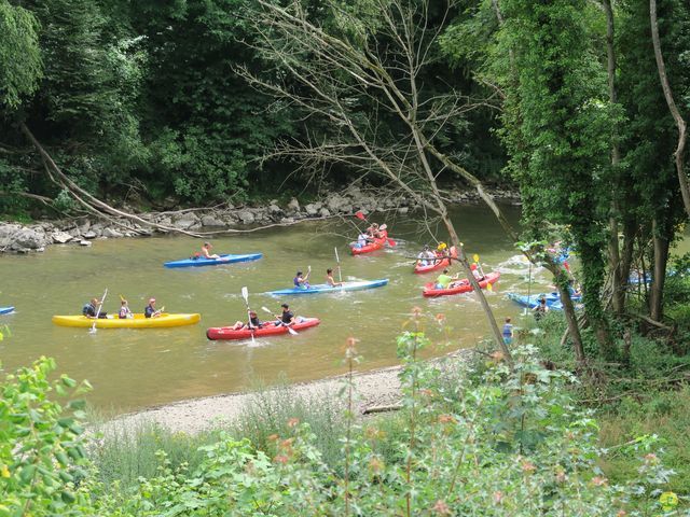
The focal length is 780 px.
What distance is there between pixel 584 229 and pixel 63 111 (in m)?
20.2

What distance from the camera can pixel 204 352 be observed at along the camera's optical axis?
1616 centimetres

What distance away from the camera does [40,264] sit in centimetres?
2244

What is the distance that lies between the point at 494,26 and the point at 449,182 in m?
19.6

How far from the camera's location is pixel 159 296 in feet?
66.0

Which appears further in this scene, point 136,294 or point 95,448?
point 136,294

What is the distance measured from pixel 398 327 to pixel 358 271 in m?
5.43

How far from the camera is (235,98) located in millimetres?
30562

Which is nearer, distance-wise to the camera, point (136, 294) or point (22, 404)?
point (22, 404)

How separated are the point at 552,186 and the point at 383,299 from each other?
9559 mm

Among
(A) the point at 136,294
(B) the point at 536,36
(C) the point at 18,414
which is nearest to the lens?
(C) the point at 18,414

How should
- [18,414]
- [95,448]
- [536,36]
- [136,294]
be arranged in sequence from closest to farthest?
[18,414]
[95,448]
[536,36]
[136,294]

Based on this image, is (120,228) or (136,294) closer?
(136,294)

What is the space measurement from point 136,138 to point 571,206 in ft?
67.2

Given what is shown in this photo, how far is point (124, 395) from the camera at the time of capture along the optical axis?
13.8 m

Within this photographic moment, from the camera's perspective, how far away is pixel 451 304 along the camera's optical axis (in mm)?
19938

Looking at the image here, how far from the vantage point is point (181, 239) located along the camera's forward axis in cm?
2683

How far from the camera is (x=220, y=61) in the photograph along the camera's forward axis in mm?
30266

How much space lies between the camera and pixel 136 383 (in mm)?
14406

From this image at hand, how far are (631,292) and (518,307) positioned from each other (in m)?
5.93

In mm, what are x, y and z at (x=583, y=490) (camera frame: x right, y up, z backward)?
(1416, -1377, -4648)

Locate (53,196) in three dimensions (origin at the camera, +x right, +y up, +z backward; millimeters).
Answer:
(-10052, 2137, -27031)

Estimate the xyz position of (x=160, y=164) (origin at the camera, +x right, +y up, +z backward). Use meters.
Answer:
(-6.89, 3.51, -29.20)
